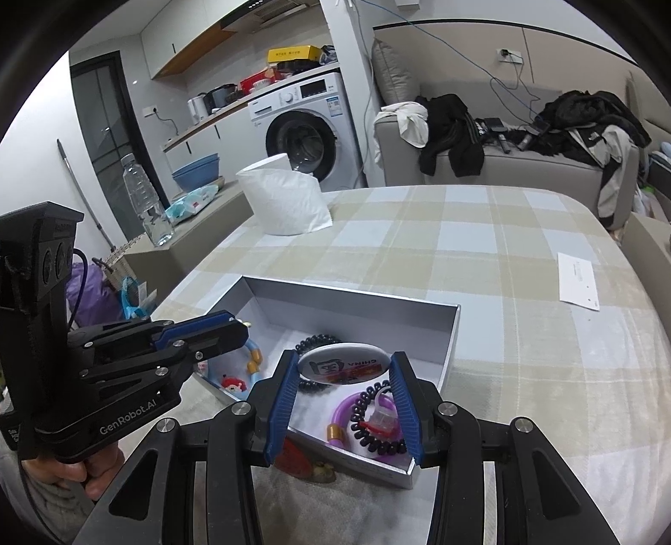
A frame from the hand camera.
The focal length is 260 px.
(1) Is the surface at (395, 129) less than 53 cm from the camera?
1. Yes 2. No
Solution: 2
(2) Determine the distance from the round white badge at (342, 363) to the white tissue roll at (282, 198).
1. 99 cm 2. 20 cm 3. 35 cm 4. 59 cm
Solution: 3
(3) What's the range from the camera to the round white badge at (342, 363)?
1. 11 cm 2. 24 cm 3. 16 cm
Solution: 1
